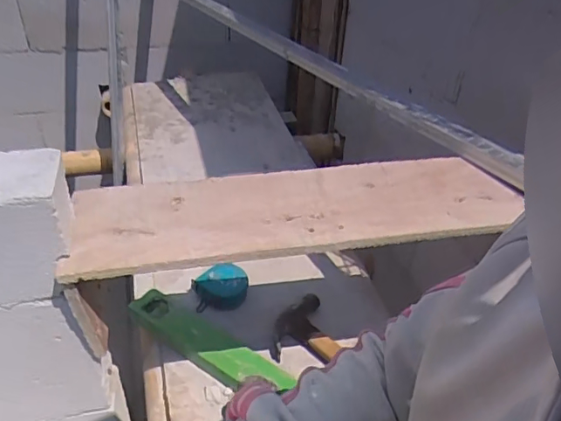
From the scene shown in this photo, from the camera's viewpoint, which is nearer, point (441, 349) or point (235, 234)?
point (441, 349)

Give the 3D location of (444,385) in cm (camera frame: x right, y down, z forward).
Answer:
(9.1, 9.7, 28.6)

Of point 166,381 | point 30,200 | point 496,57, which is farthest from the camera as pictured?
point 496,57

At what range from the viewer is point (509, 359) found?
239 millimetres

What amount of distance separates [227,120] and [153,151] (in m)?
0.240

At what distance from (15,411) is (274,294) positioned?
0.449 meters

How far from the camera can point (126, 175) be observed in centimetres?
124.8

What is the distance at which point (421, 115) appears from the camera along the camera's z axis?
2.421 ft

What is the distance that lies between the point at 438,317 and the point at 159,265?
0.853 feet

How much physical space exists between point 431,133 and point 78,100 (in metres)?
1.303

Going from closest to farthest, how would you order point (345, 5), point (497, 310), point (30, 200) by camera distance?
point (497, 310), point (30, 200), point (345, 5)

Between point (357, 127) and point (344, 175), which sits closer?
point (344, 175)

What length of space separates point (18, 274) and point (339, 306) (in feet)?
2.090

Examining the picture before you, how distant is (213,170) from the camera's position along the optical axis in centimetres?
124.0

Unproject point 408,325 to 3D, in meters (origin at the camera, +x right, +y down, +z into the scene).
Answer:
(0.105, 0.094, 0.423)

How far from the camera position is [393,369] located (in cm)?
42.1

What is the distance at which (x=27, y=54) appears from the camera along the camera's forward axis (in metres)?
1.501

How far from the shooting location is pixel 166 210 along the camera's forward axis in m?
0.558

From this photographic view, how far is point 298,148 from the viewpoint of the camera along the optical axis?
133.4 centimetres

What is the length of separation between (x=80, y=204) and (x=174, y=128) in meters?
0.818

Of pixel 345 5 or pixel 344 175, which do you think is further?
pixel 345 5

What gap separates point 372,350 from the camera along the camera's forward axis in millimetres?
451

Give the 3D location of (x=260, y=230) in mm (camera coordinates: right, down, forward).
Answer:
(-21, 20, 535)
